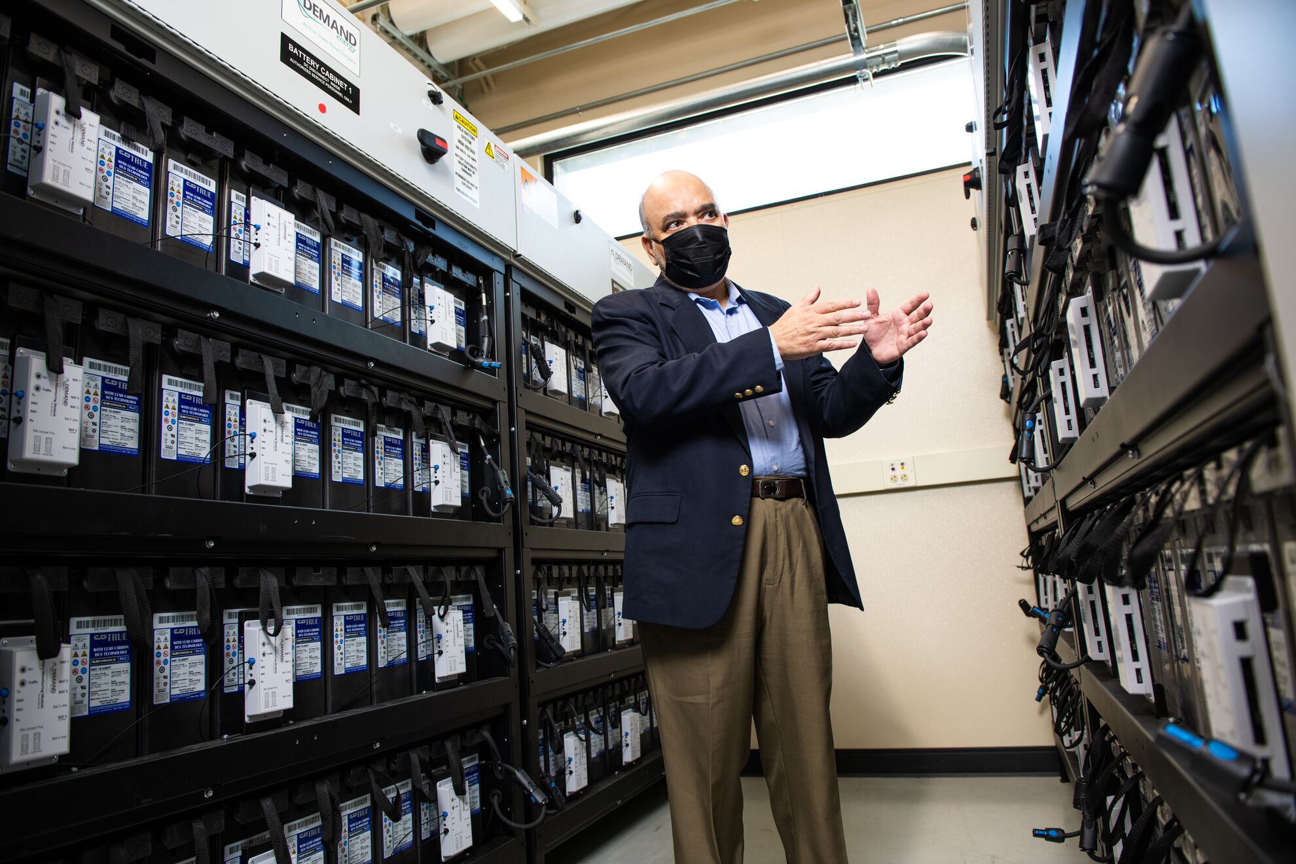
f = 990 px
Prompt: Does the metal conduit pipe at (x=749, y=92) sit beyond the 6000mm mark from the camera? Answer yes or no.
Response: No

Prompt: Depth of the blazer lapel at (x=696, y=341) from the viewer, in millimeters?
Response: 2095mm

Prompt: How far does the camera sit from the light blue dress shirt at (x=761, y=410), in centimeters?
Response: 205.8cm

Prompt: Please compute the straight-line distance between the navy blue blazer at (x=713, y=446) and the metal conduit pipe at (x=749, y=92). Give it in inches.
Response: 101.8in

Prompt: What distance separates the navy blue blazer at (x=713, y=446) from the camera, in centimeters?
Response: 195.5cm

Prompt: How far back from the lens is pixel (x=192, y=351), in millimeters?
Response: 1811mm

